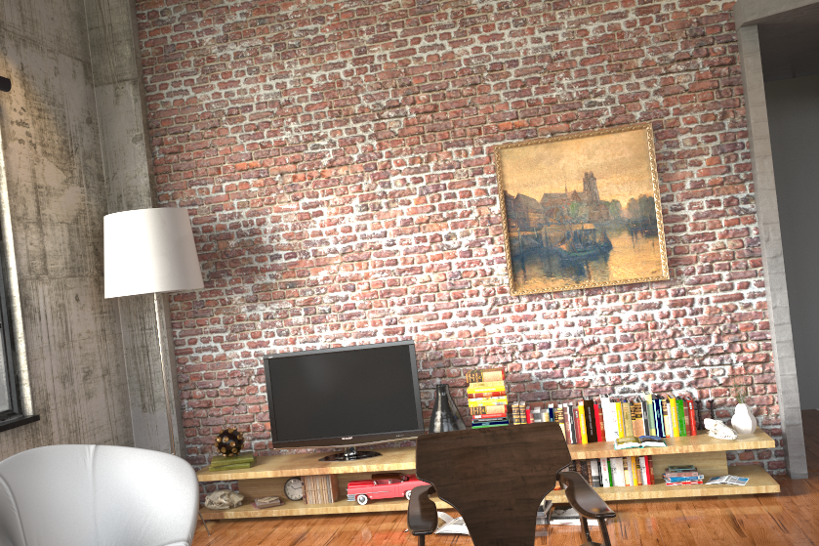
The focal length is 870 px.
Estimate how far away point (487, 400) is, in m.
5.94
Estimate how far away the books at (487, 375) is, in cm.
598.1
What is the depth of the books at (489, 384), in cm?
597.4
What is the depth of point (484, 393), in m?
5.95
